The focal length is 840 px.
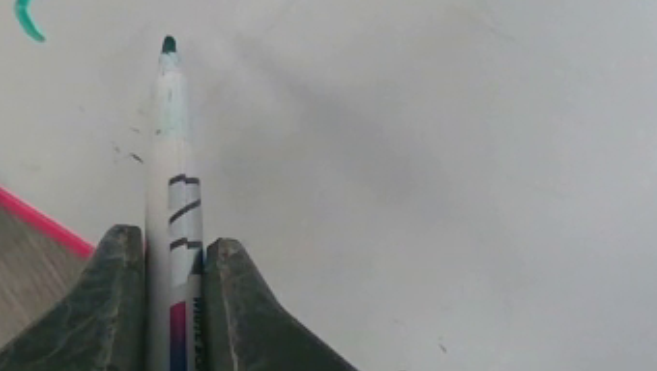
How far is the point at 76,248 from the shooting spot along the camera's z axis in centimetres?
25.1

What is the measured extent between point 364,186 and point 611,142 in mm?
56

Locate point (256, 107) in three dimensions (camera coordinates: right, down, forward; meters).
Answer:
(-0.018, -0.019, 0.204)

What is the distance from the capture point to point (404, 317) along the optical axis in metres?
0.234

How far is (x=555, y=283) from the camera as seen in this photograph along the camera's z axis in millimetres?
216

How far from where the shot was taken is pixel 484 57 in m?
0.184

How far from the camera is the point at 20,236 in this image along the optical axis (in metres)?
0.271

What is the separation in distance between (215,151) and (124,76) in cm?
3.0

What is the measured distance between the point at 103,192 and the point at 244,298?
0.438 ft

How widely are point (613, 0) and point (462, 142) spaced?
0.044 m

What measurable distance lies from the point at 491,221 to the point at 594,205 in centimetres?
2.3

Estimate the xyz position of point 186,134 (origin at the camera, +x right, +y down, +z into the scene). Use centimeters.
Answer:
(-2.7, -1.0, 15.6)

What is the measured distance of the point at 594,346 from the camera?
0.225m

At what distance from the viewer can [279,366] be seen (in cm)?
8.9

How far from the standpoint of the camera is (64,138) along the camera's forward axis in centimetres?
22.4

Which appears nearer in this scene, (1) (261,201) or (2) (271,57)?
(2) (271,57)

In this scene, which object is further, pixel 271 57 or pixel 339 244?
pixel 339 244

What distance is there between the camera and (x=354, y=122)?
201 mm

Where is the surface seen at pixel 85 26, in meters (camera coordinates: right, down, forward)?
(-0.060, -0.040, 0.201)

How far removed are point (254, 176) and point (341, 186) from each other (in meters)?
0.023
